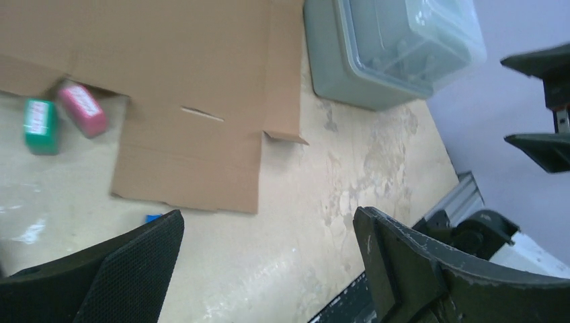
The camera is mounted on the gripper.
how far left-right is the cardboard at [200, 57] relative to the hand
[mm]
left by 117 millimetres
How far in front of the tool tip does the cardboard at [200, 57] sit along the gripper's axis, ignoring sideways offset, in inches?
12.0 inches
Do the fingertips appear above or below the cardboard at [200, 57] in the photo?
below
